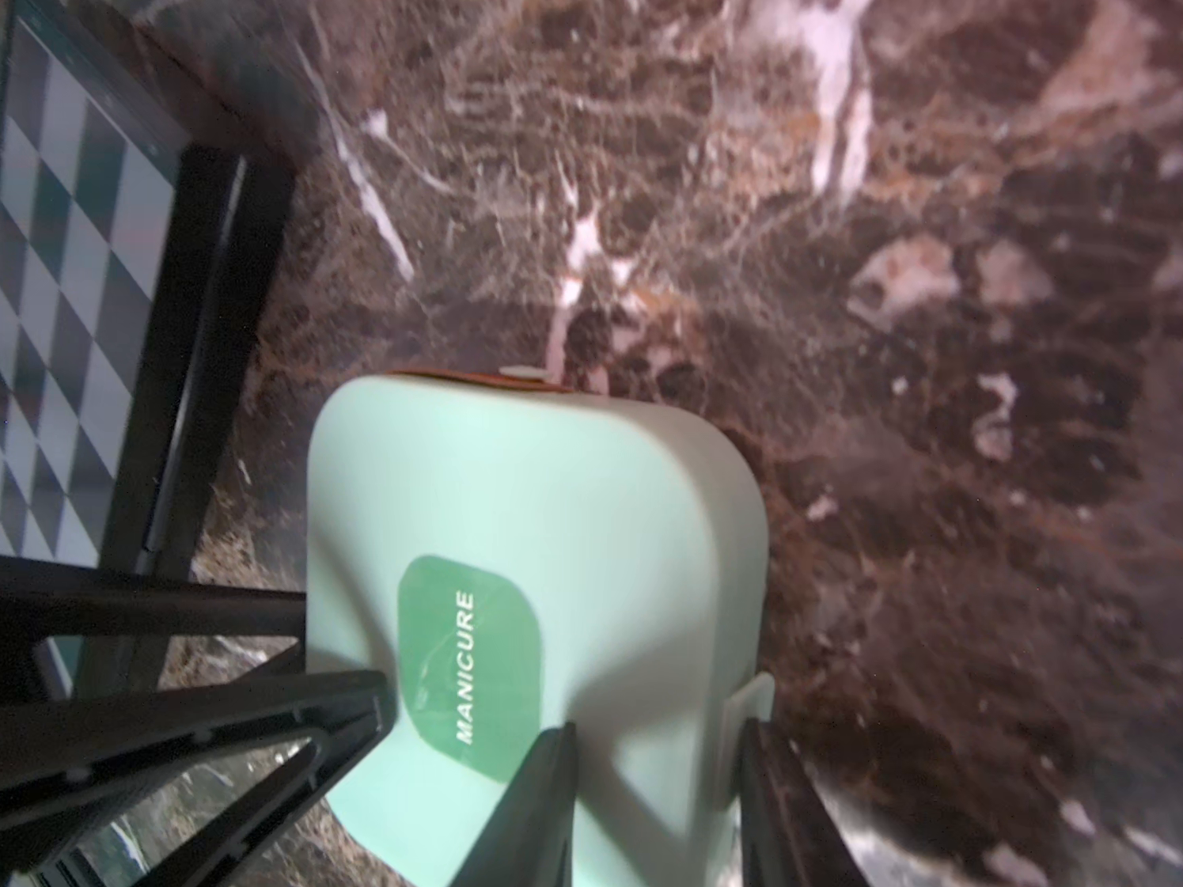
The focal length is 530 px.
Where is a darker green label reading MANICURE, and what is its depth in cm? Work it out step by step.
Pixel: (468, 657)
Edges: (470, 566), (470, 767)
Size in the image = 767 - 566 = 201 px
Physical size: about 3.9 cm
Distance from the camera = focal length * physical size / size in the image = 530 * 3.9 / 201 = 10.3 cm
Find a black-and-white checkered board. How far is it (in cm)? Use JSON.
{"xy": [58, 280], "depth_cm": 18.9}
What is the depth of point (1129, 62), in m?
0.07
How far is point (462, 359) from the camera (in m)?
0.14
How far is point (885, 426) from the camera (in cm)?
9.4
